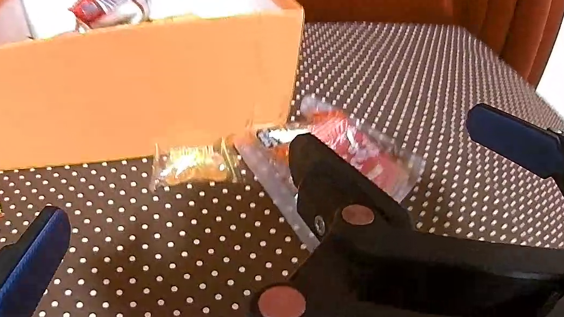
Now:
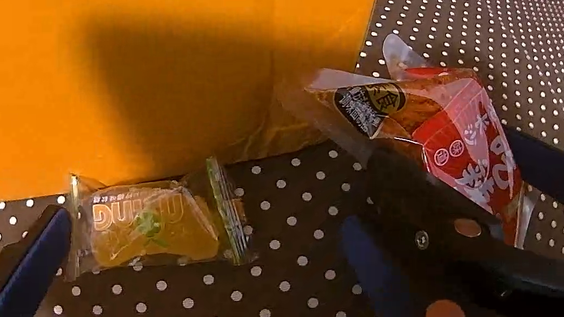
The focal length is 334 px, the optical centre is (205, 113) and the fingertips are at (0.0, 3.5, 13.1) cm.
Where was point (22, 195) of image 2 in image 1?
[119, 157]
